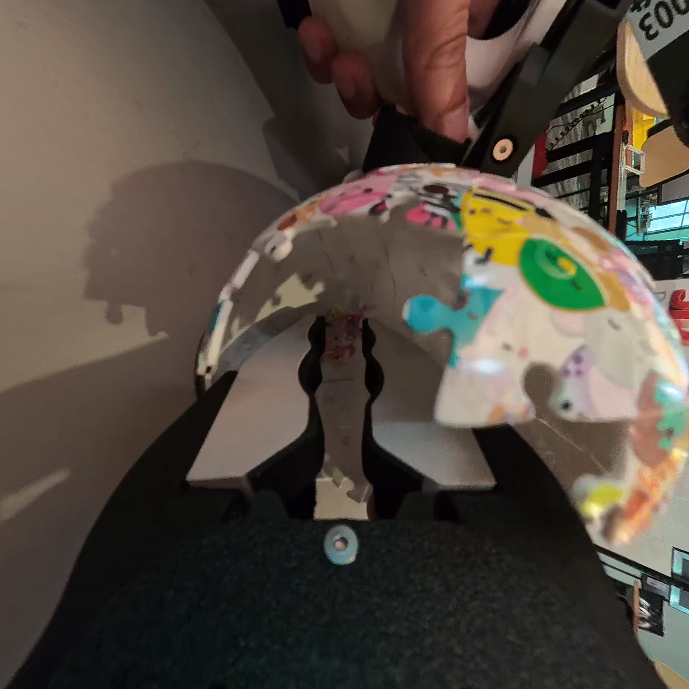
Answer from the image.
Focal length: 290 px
Which is at less depth: the point at (486, 164) or the point at (270, 171)?
the point at (486, 164)
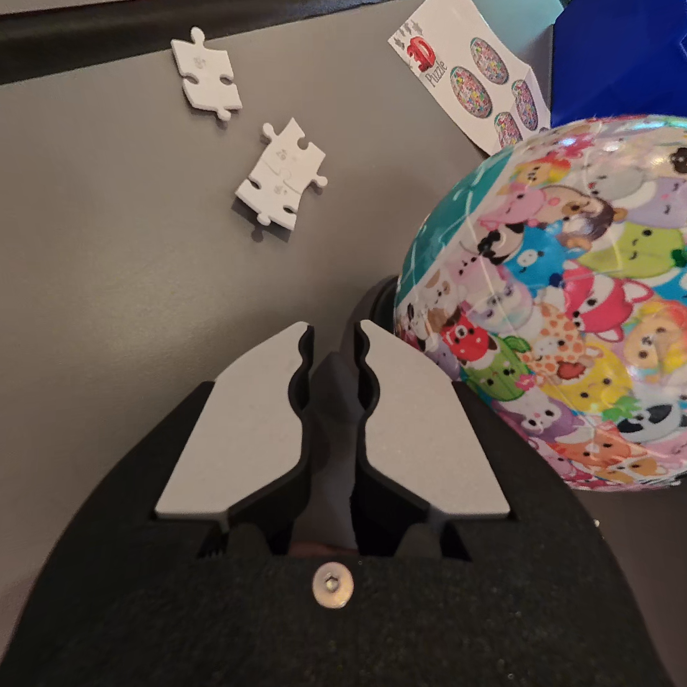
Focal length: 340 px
Which is at less depth: the point at (599, 274) or the point at (672, 600)?
the point at (599, 274)
